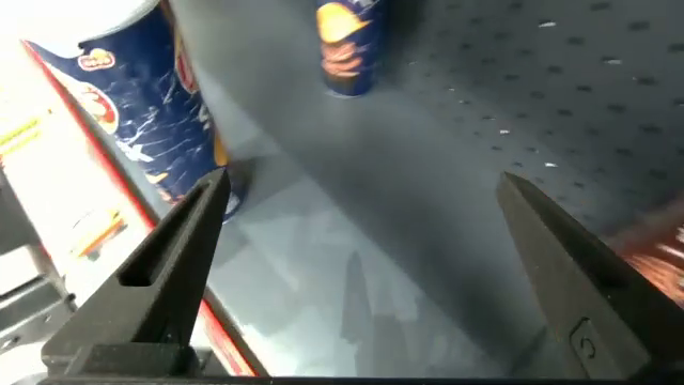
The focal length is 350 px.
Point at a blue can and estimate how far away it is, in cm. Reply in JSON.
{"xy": [350, 19], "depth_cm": 31.8}
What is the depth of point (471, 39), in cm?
32.0
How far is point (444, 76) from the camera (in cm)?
36.7
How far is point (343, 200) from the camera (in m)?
0.345
